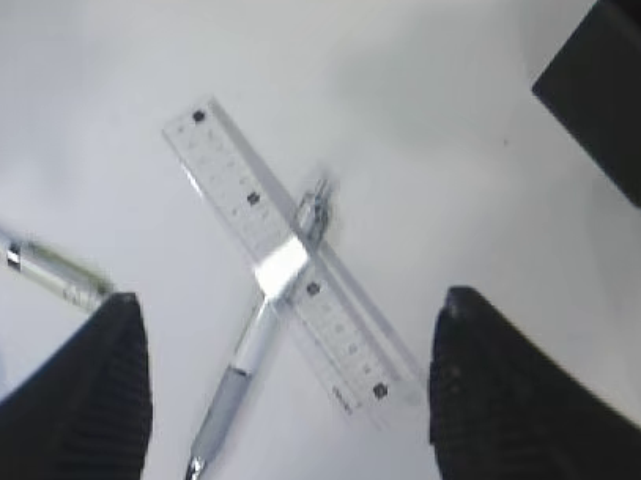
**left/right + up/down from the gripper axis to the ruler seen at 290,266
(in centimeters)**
right by 0.6 cm, down by 11.5 cm

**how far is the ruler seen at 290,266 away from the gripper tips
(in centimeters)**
approximately 22.1 cm

